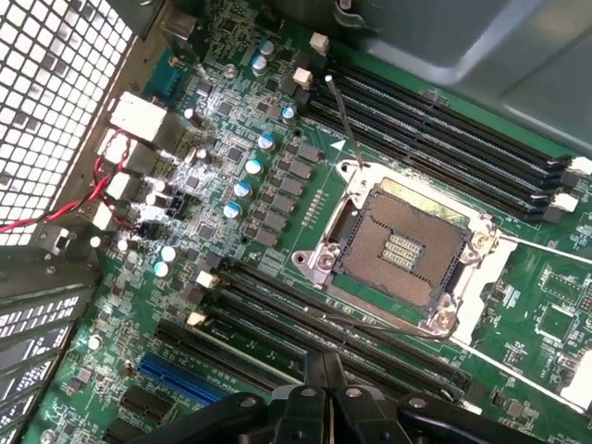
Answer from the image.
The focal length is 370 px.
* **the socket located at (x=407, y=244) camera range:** 19.9 centimetres
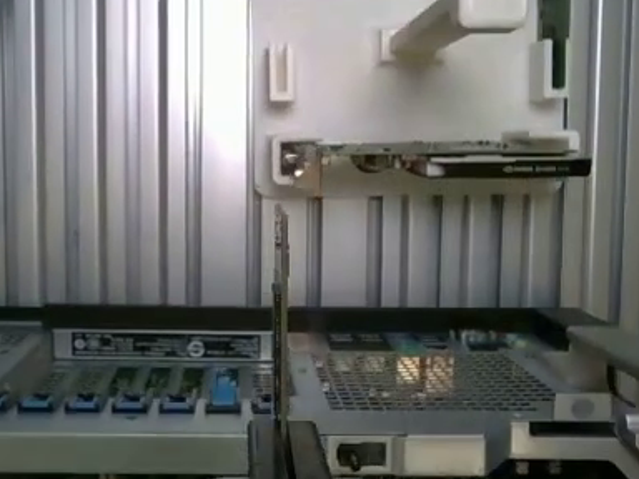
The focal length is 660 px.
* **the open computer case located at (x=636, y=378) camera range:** 33.2 centimetres
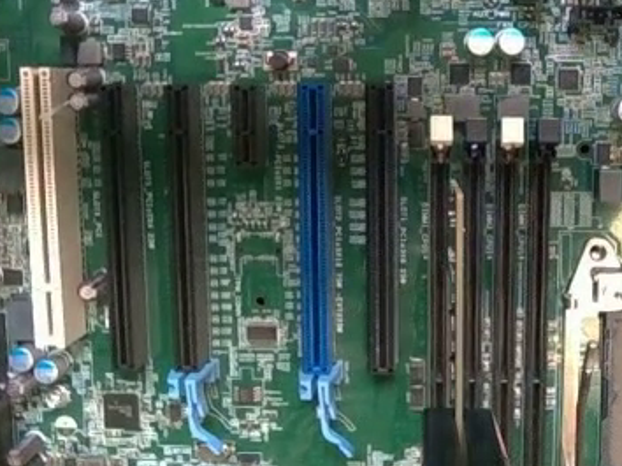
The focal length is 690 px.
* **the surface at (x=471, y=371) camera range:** 22.1 centimetres
